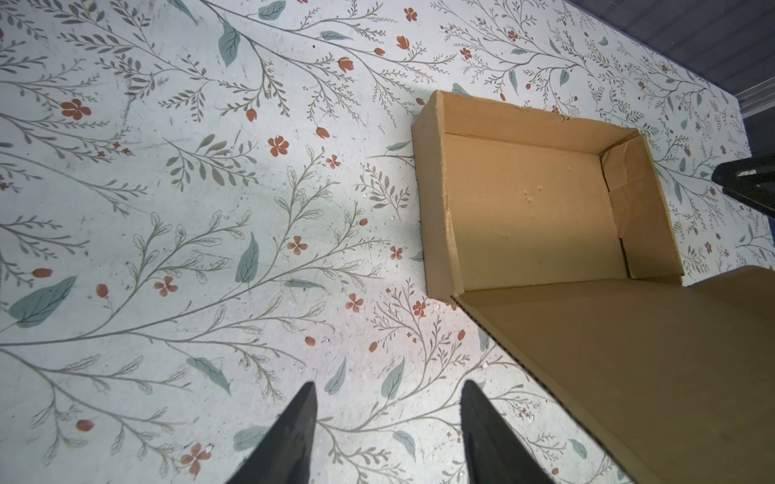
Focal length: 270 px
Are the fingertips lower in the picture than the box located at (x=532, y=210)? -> yes
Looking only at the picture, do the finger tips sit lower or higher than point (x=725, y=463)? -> higher
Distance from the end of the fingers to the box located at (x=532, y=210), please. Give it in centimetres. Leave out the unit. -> 27.5
